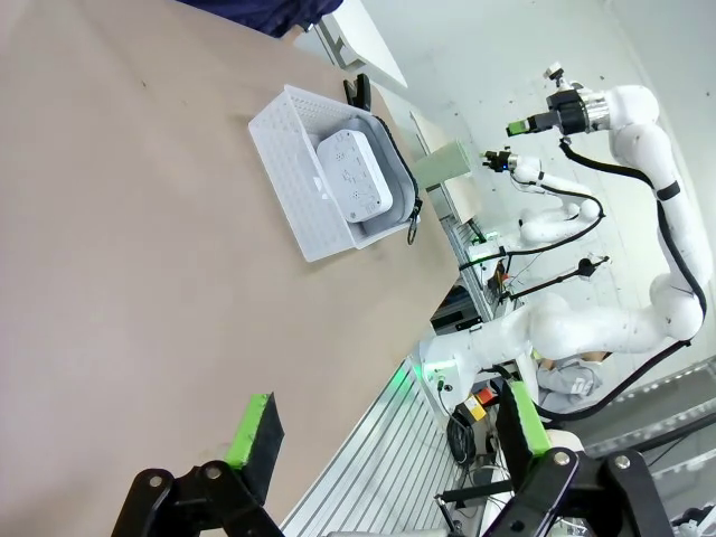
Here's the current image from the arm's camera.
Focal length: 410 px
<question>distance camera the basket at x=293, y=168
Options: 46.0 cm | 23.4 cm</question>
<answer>46.0 cm</answer>
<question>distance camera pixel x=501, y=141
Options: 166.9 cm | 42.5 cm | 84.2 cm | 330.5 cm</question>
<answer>330.5 cm</answer>
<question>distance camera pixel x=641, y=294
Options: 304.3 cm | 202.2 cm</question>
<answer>304.3 cm</answer>
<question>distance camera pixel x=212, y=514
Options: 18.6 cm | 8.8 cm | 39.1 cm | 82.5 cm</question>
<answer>8.8 cm</answer>
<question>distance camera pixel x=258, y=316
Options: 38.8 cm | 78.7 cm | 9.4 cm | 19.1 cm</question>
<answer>38.8 cm</answer>
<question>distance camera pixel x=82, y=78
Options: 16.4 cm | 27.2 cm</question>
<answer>27.2 cm</answer>
